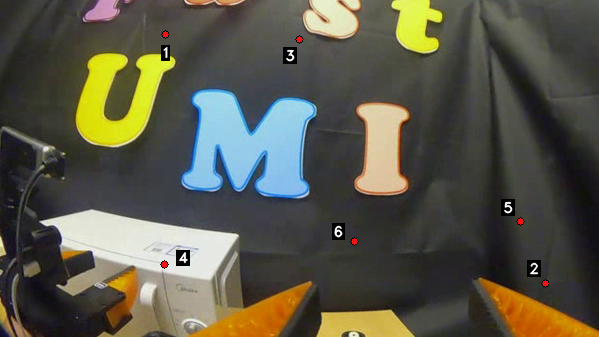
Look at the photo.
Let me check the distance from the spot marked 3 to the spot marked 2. 43.0 in.
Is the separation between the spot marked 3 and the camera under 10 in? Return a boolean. False
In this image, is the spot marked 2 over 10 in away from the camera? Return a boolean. True
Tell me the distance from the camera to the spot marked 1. 32.8 in.
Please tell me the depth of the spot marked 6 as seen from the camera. 32.9 in.
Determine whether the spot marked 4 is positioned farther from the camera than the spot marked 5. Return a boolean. False
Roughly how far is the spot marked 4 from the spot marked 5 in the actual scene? 33.3 in.
